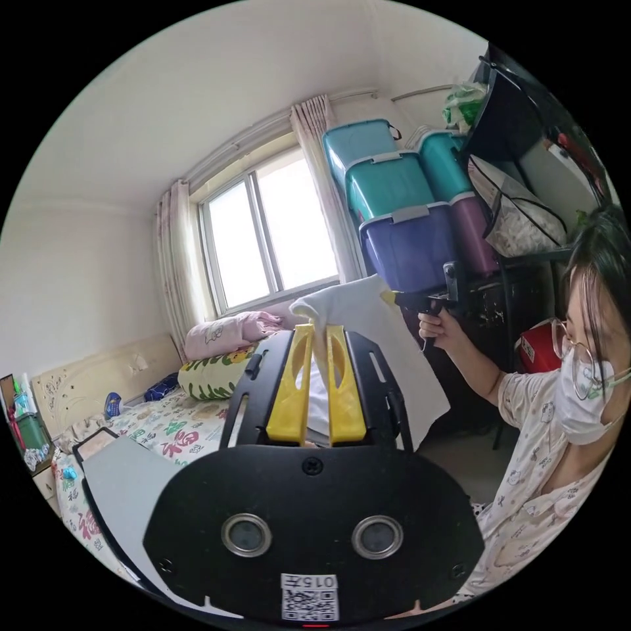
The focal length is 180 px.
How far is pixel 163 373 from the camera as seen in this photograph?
284.2cm

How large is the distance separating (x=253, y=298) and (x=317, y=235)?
5.194ft

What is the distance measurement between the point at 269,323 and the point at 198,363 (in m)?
1.085

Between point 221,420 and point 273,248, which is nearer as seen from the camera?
point 221,420

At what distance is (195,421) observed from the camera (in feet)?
4.695

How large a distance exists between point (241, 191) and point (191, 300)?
2.302 meters

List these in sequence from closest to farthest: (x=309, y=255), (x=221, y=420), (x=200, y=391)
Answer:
(x=221, y=420), (x=200, y=391), (x=309, y=255)

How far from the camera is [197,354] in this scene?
2140 mm

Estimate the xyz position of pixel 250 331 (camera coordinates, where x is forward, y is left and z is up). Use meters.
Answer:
(1.930, 0.733, -0.099)

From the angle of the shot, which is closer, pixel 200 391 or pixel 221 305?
pixel 200 391

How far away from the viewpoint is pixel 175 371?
3058mm

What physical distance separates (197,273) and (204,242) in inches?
30.66

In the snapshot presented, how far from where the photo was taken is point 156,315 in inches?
119.40

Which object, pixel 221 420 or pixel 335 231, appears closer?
pixel 221 420

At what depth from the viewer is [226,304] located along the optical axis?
3348 mm

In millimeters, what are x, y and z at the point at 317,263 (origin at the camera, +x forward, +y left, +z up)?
(2877, 18, 936)

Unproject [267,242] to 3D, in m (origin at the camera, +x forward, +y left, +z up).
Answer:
(2.983, 0.880, 1.396)

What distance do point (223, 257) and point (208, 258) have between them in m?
0.378

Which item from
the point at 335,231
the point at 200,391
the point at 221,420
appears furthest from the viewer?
the point at 335,231

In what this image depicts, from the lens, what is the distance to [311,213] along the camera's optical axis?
2.712 metres

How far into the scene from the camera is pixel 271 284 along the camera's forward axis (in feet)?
10.129

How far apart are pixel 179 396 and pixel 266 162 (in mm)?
4321

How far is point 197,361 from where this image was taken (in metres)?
2.119
